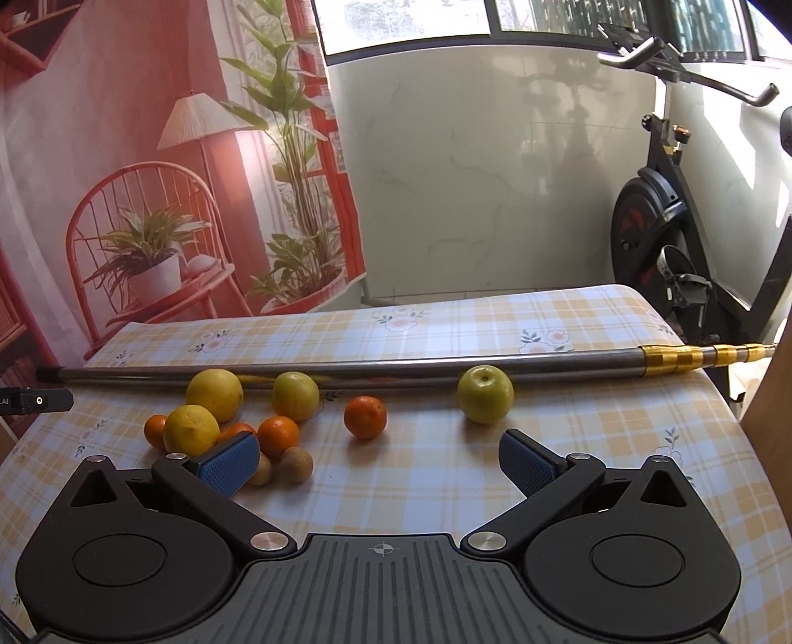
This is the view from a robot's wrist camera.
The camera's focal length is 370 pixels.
Prompt: If the image were spun a whole turn in its own plane, would the yellow-green fruit near x=295, y=395 lie to the right or left of the green apple?
Response: Left

Prompt: To tow the yellow-green fruit near x=295, y=395 farther from the green apple, which way should the robot drag it, right or left?
Response: Left

